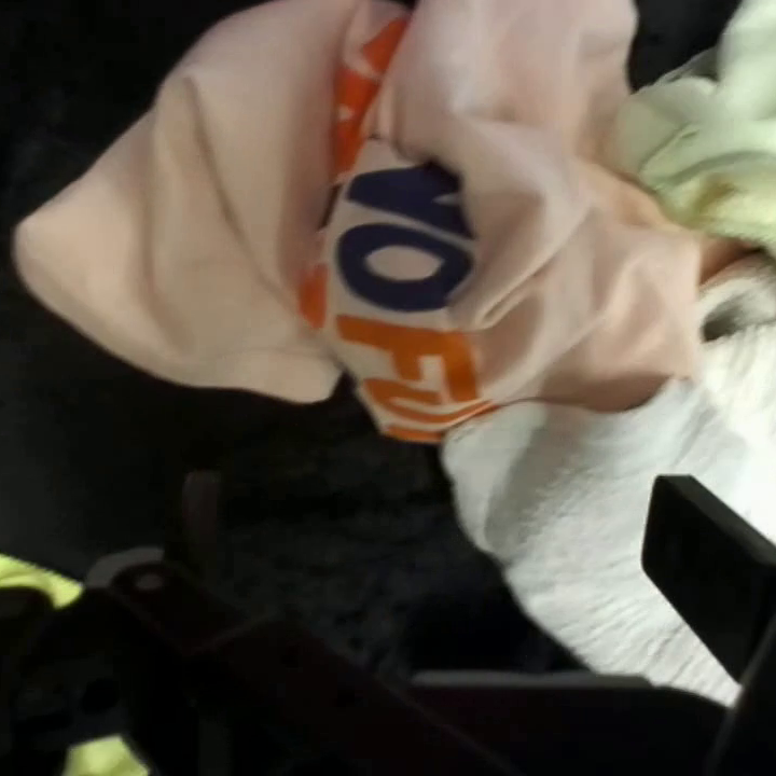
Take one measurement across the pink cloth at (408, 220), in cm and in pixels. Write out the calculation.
Physical span ≈ 20.0 cm
Opposite edges: (26, 220), (664, 220)
Apparent span = 664 − 26 = 638 px
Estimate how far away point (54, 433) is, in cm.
29.4
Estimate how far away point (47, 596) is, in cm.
11.1
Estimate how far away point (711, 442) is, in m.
0.24
